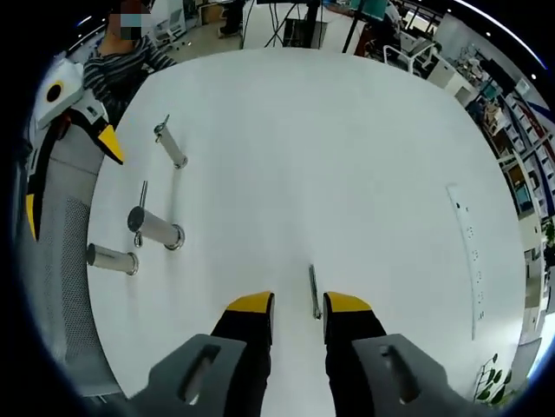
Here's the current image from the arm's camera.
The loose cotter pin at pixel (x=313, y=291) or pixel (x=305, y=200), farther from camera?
Pixel (x=305, y=200).

